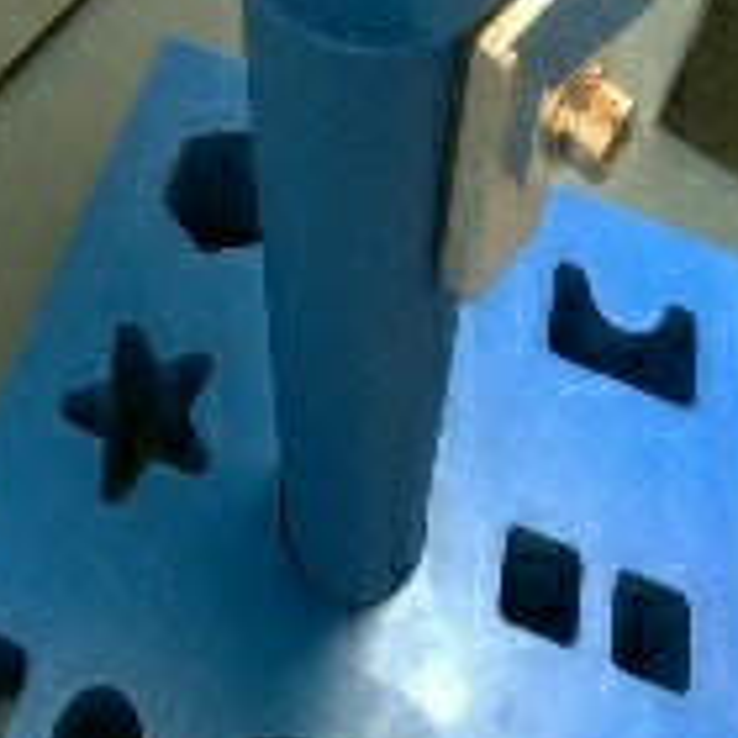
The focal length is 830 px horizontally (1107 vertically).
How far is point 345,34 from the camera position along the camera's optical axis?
0.108m

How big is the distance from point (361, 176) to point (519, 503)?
14.6 centimetres

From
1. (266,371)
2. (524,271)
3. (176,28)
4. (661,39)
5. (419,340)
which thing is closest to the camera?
(419,340)

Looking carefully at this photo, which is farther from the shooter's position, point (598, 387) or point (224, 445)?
point (598, 387)

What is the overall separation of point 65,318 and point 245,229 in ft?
0.293

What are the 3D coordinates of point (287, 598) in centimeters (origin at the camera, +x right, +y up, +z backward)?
(-2.3, -4.7, -22.9)

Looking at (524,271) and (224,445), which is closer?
(224,445)

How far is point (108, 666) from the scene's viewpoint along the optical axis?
214 mm

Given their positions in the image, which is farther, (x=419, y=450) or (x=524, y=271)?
(x=524, y=271)

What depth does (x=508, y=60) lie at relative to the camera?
10.4cm

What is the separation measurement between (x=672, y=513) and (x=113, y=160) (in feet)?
0.662

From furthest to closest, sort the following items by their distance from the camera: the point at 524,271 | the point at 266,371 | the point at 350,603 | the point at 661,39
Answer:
the point at 661,39 > the point at 524,271 > the point at 266,371 > the point at 350,603

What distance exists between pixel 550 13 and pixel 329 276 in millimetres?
50

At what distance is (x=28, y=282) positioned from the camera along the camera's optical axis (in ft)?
1.026

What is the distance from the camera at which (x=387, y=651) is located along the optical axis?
22.7cm

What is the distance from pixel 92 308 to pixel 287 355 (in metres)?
0.117

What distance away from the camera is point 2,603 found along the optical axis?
0.216 metres

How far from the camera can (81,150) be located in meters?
0.341

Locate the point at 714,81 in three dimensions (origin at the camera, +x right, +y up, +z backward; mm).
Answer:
(155, 97, -373)

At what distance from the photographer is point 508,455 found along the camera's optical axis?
257 millimetres

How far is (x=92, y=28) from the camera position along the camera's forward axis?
369mm

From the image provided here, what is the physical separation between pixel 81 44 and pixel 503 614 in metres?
0.260

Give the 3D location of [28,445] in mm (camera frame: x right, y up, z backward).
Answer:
(-98, -17, -235)
